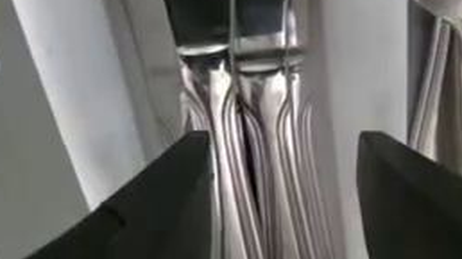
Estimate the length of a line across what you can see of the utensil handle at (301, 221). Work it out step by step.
Actual span: about 1.5 cm
Edge pixels: (264, 228), (324, 218)
Span in the image = sqrt((324 - 264)^2 + (228 - 218)^2) = 61 px
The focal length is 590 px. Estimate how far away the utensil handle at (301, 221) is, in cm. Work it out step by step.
Depth = focal length * actual span / span in the image = 590 * 1.5 / 61 = 14.5 cm
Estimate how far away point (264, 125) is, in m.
0.13
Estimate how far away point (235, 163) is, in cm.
13.7
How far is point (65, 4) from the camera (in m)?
0.11
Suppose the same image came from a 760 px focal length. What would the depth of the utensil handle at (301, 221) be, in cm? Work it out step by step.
Depth = focal length * actual span / span in the image = 760 * 1.5 / 61 = 18.7 cm
